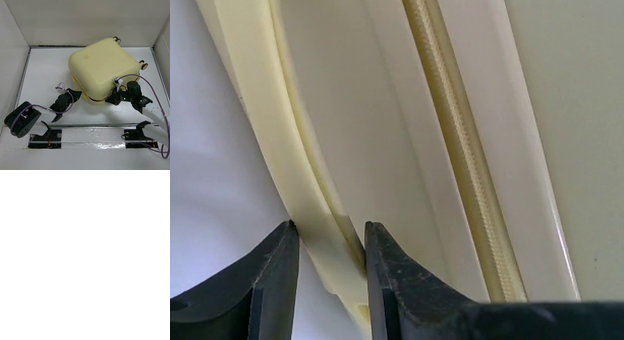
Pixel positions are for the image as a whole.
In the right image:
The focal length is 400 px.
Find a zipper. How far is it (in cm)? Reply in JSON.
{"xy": [446, 109], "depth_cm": 15.8}
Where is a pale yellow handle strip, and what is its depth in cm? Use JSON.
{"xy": [284, 150], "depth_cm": 13.1}
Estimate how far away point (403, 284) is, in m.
0.086
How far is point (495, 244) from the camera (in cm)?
16.8
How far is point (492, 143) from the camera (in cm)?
15.7
